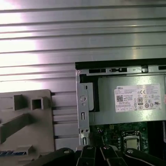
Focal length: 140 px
[INFO] point (56, 81) distance to camera: 378mm
[INFO] lens-to-point (144, 30) distance: 381mm
[INFO] point (18, 147) / point (13, 59) distance: 237mm
[INFO] point (44, 145) distance from lens: 365mm
[INFO] point (13, 59) z-depth: 381mm
[INFO] point (150, 26) distance from point (144, 30): 22mm
